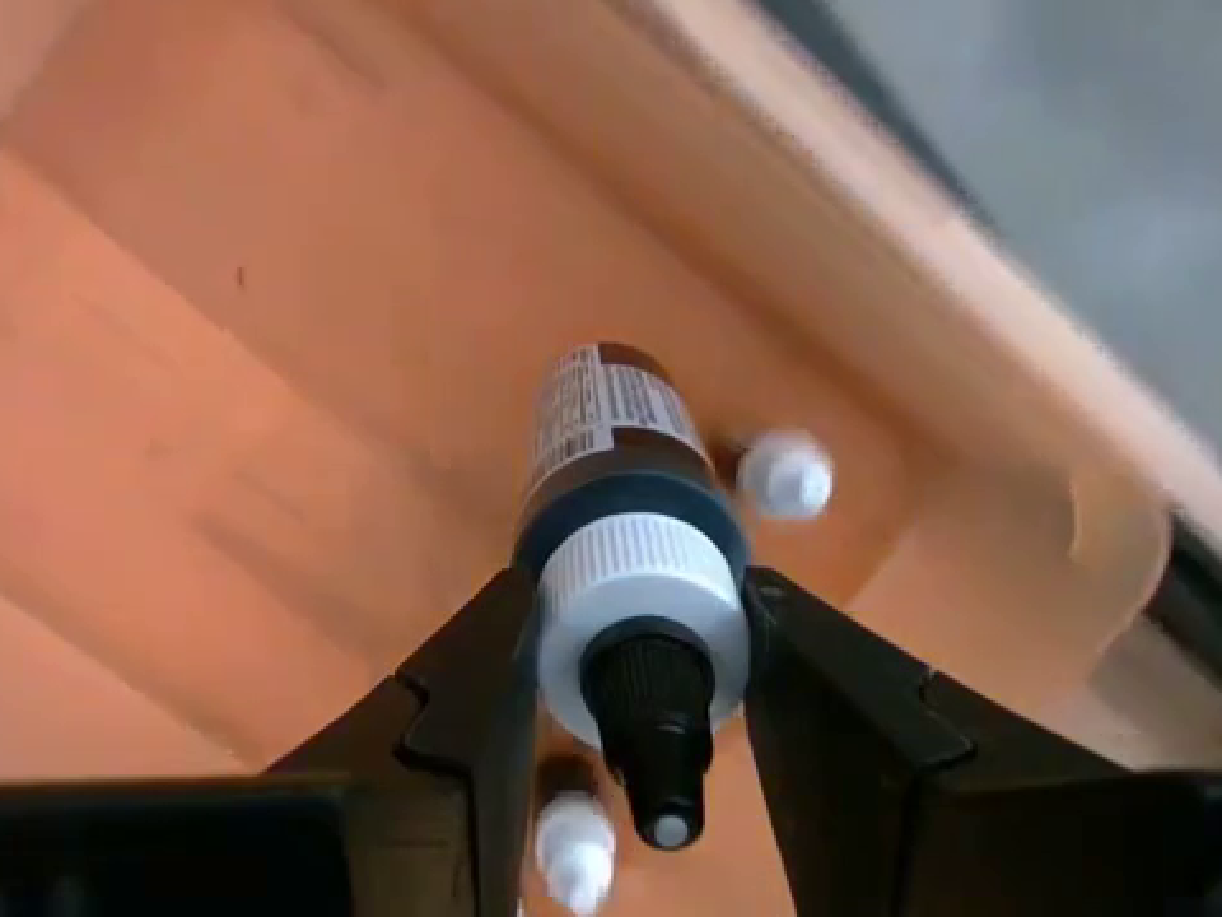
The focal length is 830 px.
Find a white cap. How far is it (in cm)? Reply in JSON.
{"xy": [787, 472], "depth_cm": 16.6}
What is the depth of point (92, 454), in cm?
19.7
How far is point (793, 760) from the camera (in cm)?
8.1
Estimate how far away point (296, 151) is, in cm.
19.2
